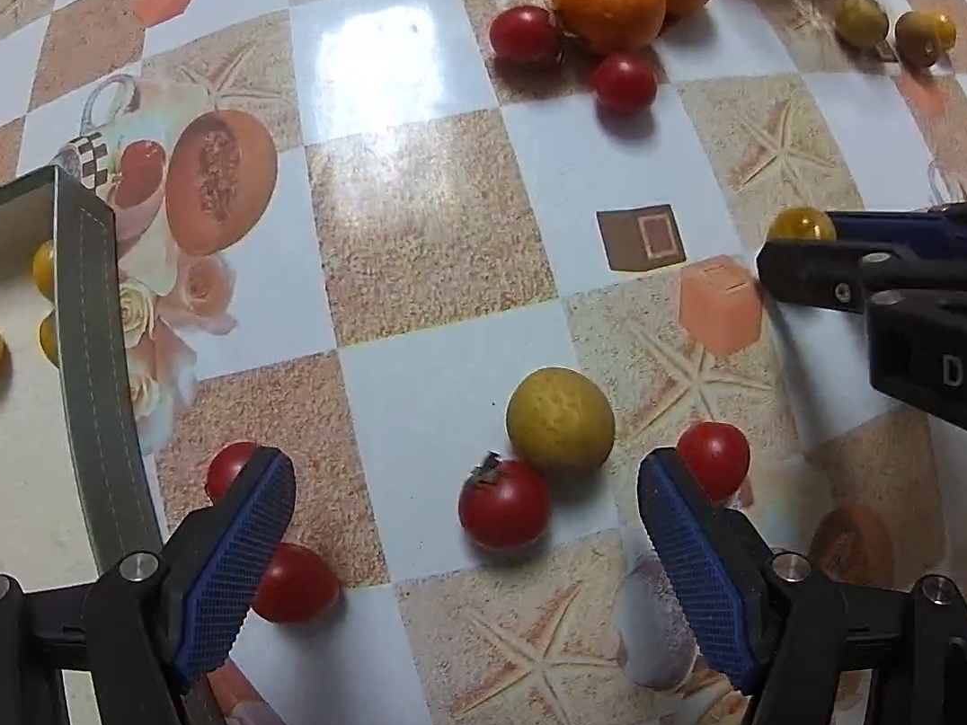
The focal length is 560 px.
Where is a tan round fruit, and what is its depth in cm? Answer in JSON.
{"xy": [557, 417], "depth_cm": 12.3}
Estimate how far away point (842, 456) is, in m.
0.142
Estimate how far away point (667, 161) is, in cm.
16.6
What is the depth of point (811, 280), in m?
0.123
